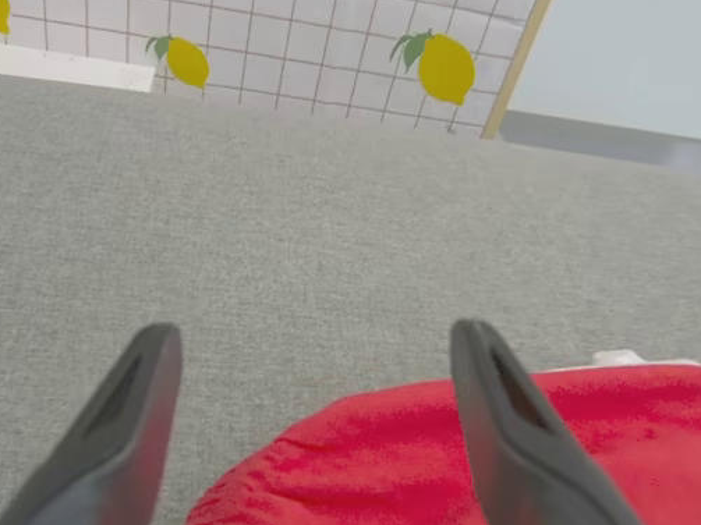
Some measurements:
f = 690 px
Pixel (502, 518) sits three inches from the camera.
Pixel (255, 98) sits thirty-five inches from the camera.
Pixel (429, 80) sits thirty-six inches from the camera.
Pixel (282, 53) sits thirty-four inches from the camera.
